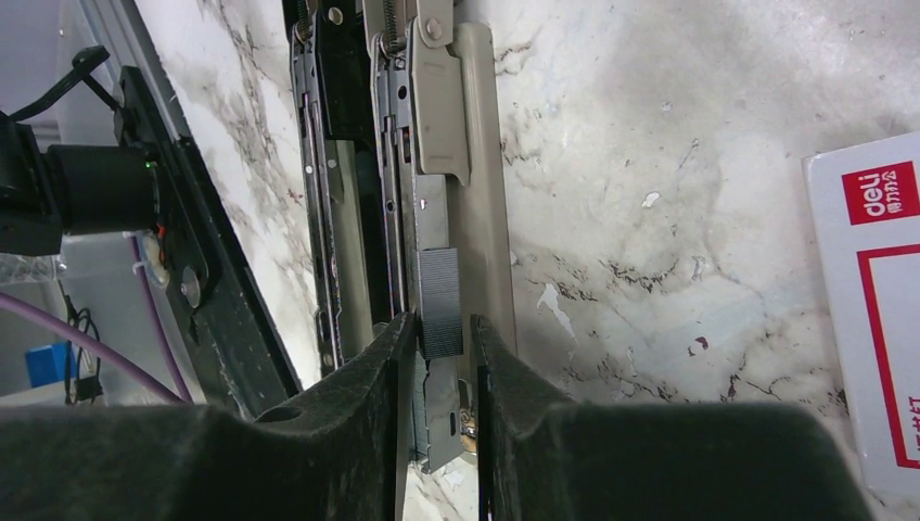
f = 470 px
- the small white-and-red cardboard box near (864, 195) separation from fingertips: 106mm
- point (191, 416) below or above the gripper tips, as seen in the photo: below
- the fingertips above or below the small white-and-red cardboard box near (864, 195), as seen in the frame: below
